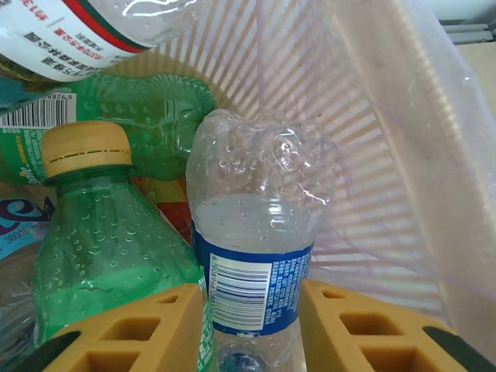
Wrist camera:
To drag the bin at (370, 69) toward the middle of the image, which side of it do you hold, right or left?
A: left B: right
A
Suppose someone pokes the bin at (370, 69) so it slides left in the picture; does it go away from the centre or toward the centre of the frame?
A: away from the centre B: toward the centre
B
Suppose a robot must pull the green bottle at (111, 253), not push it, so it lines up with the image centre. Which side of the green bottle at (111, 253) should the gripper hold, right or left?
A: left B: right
B
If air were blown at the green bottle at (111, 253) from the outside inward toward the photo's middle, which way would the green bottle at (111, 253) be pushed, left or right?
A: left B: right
B
